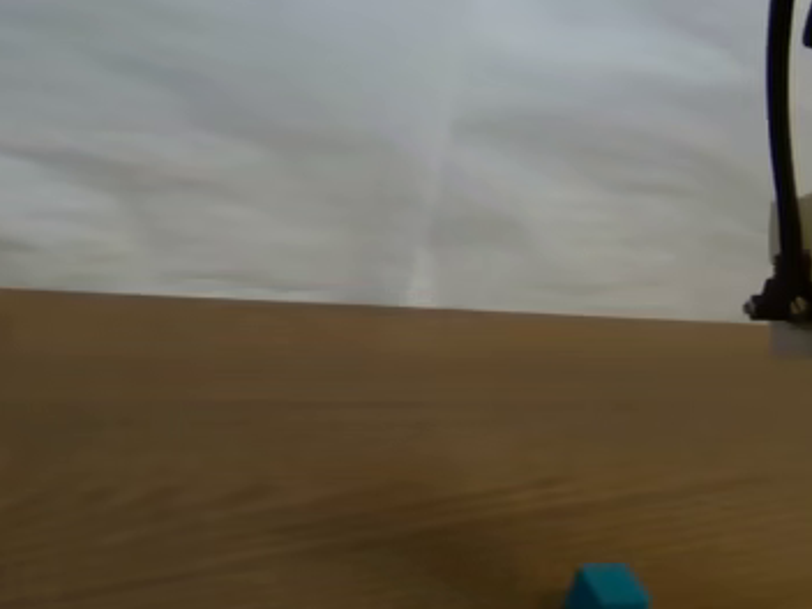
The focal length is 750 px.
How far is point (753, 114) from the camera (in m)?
0.67
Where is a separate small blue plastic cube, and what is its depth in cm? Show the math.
Pixel: (605, 596)
Opposite edges: (566, 604), (647, 604)
Span in pixels = 647 - 566 = 81 px
True span ≈ 3.7 cm
Distance from the camera = focal length × true span / span in pixels = 750 × 3.7 / 81 = 34.3 cm
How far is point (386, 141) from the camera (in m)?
0.61
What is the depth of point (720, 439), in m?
0.56
